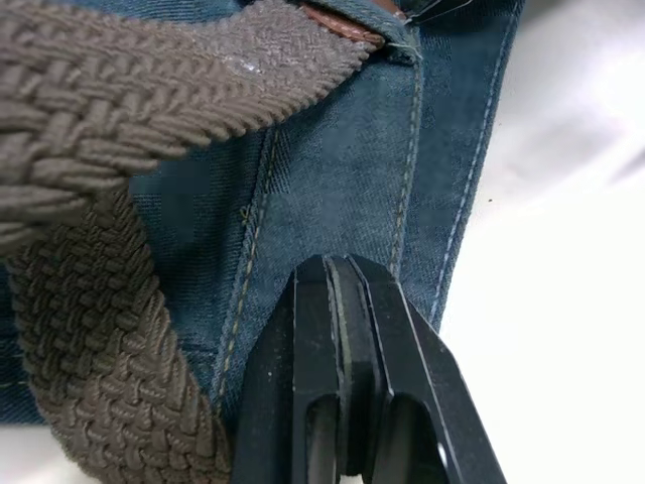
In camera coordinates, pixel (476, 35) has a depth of 12.4 centimetres.
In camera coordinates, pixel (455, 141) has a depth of 11.3 centimetres.
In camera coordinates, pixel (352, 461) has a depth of 6.2 centimetres.
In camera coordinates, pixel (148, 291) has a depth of 7.9 centimetres.
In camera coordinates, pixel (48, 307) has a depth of 7.2 centimetres.
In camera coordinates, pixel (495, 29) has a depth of 12.6 centimetres.
